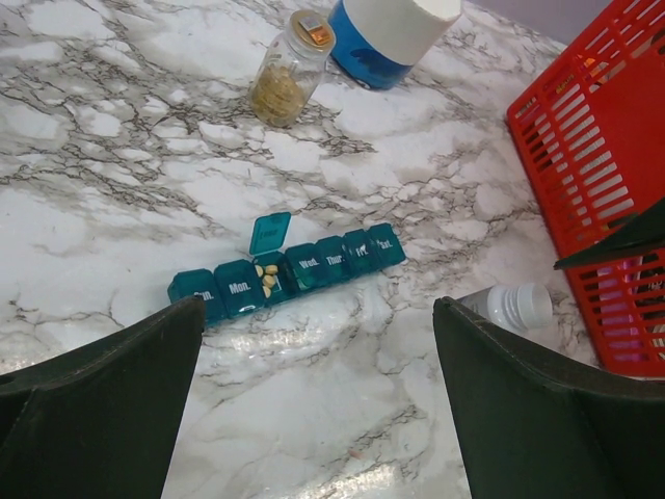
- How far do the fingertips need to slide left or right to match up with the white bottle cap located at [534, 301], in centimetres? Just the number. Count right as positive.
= 16.6
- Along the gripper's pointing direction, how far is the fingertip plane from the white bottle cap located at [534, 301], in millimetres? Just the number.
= 97
